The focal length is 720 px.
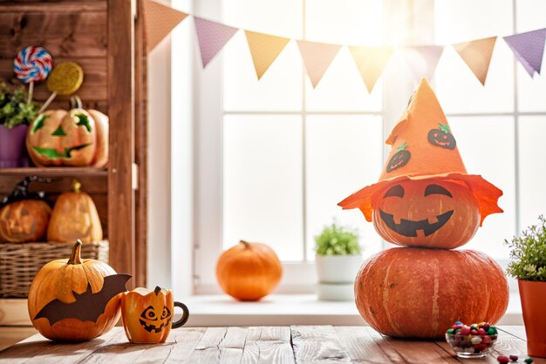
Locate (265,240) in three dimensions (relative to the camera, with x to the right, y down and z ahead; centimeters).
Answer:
(-3, 20, 249)

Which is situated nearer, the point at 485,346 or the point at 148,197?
the point at 485,346

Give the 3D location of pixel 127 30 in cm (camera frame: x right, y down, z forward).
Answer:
(-40, -42, 198)

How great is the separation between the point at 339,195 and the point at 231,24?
27.4 inches

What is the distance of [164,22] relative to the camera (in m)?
2.06

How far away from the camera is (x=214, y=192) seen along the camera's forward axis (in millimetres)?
2449

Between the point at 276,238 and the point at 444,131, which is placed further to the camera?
the point at 276,238

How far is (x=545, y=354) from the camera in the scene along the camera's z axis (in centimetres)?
120

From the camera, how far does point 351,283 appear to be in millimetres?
2262

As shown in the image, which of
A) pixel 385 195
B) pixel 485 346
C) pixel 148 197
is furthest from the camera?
pixel 148 197

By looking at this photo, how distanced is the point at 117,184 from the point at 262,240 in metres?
0.68

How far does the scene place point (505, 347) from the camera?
51.7 inches

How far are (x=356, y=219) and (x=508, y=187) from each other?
20.8 inches

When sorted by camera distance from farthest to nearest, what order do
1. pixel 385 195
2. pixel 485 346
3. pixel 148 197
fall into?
1. pixel 148 197
2. pixel 385 195
3. pixel 485 346

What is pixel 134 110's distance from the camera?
6.97ft

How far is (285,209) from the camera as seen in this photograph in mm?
2486

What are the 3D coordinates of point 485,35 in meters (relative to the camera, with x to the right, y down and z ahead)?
(0.73, -0.50, 2.47)

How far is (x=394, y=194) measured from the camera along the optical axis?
4.72 feet

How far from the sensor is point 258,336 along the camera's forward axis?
56.1 inches

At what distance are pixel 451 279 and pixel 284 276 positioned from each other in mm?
1134

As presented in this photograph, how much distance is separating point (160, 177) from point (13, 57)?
1.99 feet

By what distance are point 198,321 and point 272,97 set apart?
87cm
